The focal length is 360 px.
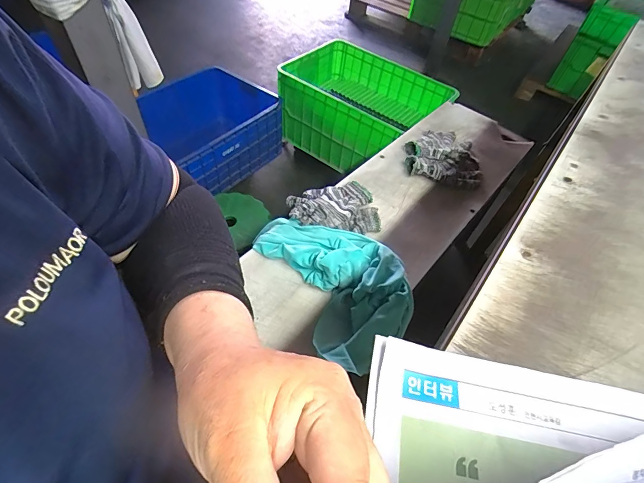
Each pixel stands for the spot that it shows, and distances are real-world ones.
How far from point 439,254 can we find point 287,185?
111.5 centimetres

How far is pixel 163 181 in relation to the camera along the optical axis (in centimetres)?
28.6

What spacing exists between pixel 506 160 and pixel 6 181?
1157 millimetres

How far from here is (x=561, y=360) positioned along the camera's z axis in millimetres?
272

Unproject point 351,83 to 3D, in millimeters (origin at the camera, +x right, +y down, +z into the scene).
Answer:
(141, -766, 1727)

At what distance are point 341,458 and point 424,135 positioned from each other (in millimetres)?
1052

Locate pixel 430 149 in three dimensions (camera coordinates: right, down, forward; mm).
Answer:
(300, -256, 988)

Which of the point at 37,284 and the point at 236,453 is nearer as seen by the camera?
the point at 236,453

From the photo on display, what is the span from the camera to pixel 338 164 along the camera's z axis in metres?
1.530

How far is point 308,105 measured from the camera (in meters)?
1.414

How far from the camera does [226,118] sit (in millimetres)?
1715

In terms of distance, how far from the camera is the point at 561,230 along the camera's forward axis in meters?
0.364

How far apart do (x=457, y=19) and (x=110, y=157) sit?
8.850 feet

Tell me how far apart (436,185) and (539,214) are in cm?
56.9

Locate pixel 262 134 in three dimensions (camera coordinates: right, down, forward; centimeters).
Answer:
(-24.8, -44.6, 148.6)

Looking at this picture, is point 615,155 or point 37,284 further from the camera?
point 615,155

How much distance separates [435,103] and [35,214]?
1612 mm

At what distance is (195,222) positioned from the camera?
283mm

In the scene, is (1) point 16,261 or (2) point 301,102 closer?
(1) point 16,261

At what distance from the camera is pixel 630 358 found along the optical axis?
280 millimetres

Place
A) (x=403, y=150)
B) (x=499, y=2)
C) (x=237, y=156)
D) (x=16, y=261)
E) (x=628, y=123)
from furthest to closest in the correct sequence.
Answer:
(x=499, y=2) → (x=237, y=156) → (x=403, y=150) → (x=628, y=123) → (x=16, y=261)

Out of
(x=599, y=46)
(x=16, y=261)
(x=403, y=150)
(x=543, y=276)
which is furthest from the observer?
(x=599, y=46)

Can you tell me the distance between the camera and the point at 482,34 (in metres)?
2.362
